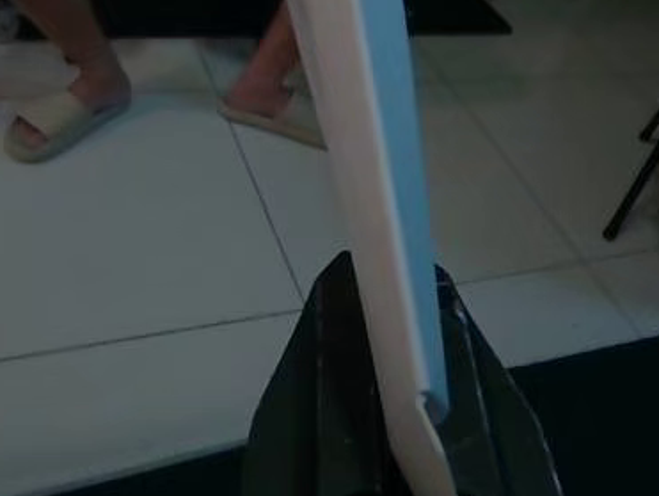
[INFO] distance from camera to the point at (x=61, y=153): 44.5 in
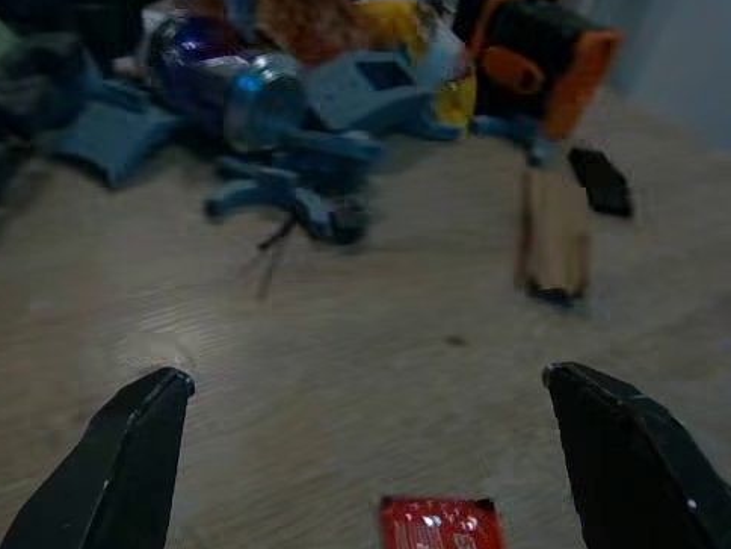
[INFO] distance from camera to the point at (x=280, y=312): 10.1 in
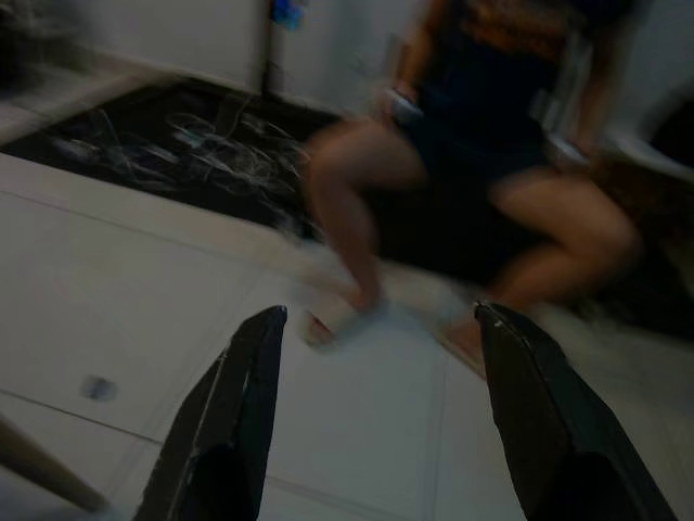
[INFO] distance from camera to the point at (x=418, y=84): 36.8 in
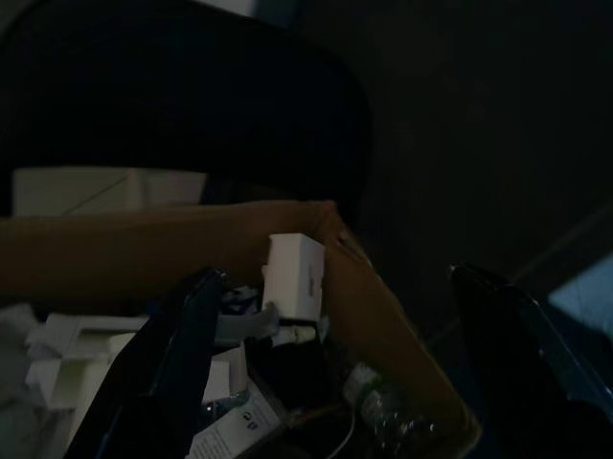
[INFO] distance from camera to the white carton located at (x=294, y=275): 14.9 in
